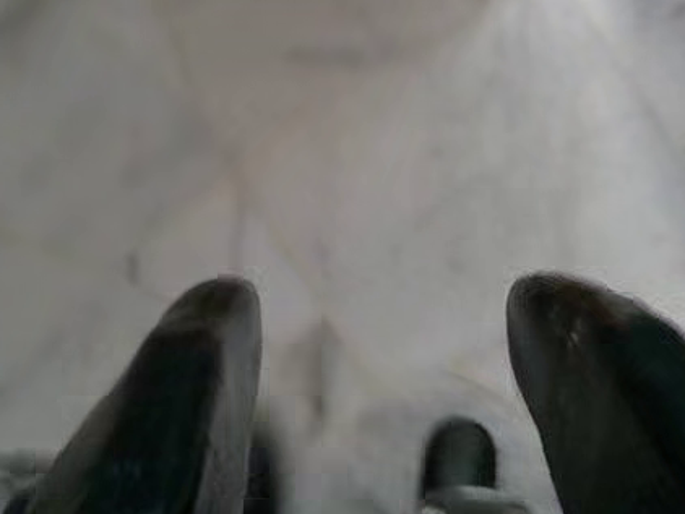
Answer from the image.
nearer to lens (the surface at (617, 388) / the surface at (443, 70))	surface at (617, 388)
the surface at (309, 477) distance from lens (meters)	0.64
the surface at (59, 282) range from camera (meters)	0.78
